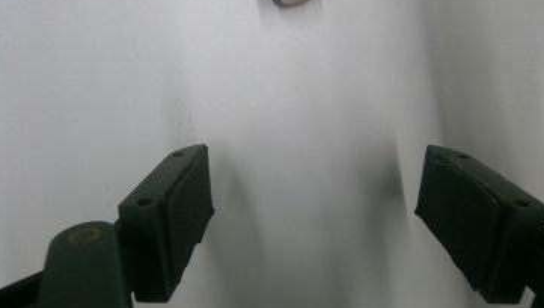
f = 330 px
Camera-to-spot at [385, 177] range?
about 4.4 inches

Camera-to-spot at [247, 70] range?
about 4.4 inches

Camera-to-spot at [177, 233] range?
about 2.8 inches

Camera-to-spot at [192, 197] range?
about 3.2 inches

Camera-to-spot at [207, 27] range?
about 4.3 inches

Camera-to-spot at [89, 18] range?
about 4.3 inches

Quick check: how far is the spot at [256, 237] from the spot at [192, 197]?
about 1.6 inches

